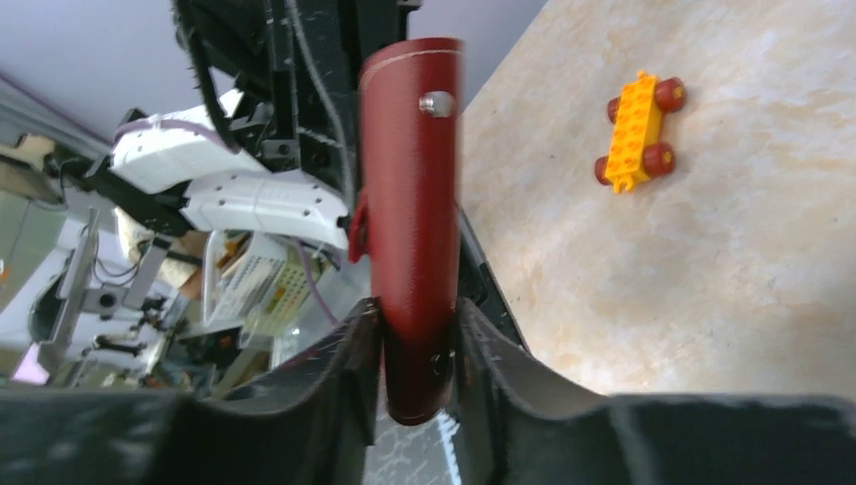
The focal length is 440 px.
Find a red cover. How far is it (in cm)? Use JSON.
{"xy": [405, 217], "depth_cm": 11.6}
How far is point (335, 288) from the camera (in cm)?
83.4
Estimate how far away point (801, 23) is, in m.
0.321
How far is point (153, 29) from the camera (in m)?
0.607
